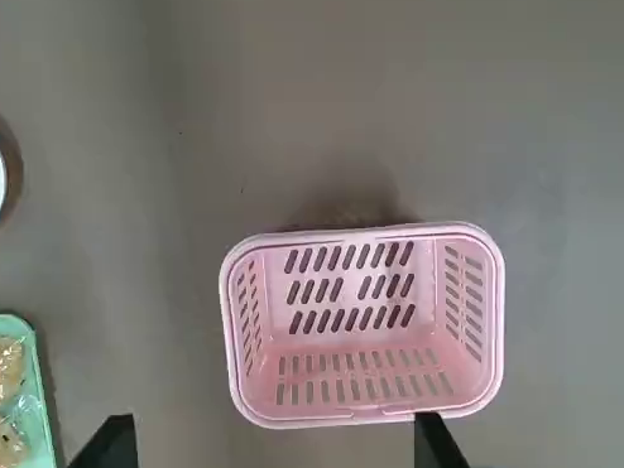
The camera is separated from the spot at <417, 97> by 0.578m.
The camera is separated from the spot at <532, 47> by 0.568m.
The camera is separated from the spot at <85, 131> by 0.583m.
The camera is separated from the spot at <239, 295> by 0.491m.
